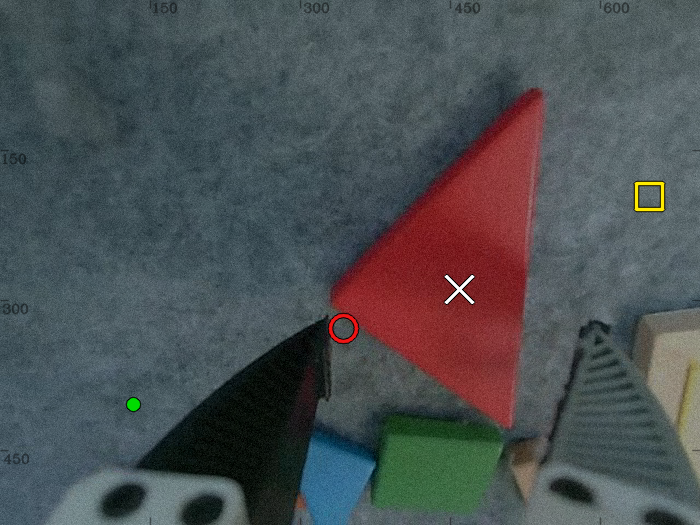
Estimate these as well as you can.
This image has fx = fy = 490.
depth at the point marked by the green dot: 15 centimetres
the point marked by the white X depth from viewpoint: 12 centimetres
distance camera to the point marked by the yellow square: 12 centimetres
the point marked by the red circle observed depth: 14 centimetres
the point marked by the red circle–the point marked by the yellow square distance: 8 centimetres
